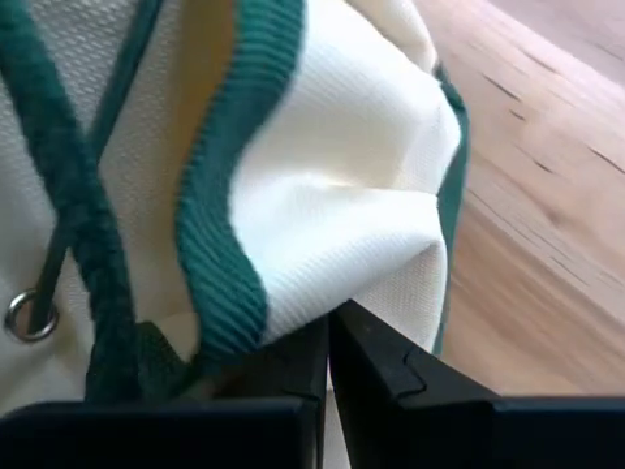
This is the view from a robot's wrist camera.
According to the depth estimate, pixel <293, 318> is 3.5 inches from the camera.
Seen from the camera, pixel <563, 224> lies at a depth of 5.8 inches.
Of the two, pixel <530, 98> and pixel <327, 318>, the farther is pixel <530, 98>.
